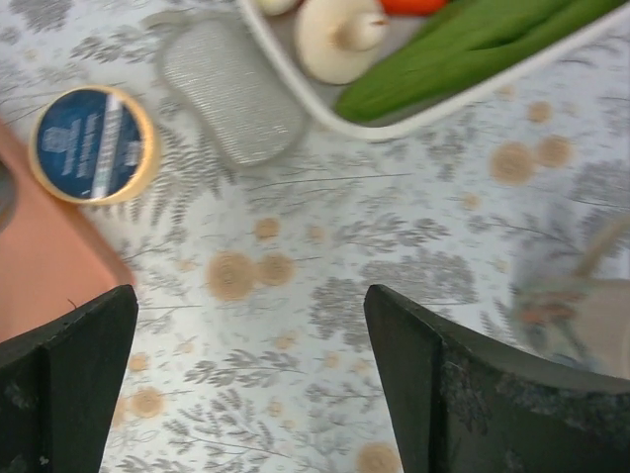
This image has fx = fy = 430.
[request] Depth of the mug at (x=589, y=321) from the viewer? Measure in centimeters. Tell me briefly.
[reply] Maybe 28.9 cm.
[request] Does reaching the mug at (x=589, y=321) mean moving the hand left or right? Tell me briefly.
[reply] The mug at (x=589, y=321)? right.
